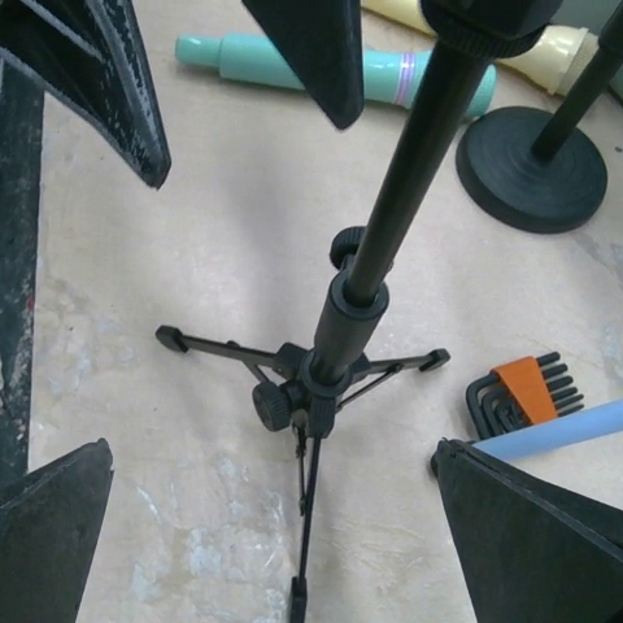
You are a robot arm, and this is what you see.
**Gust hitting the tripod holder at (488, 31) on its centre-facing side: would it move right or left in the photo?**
right

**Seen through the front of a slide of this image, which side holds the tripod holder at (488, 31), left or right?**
right

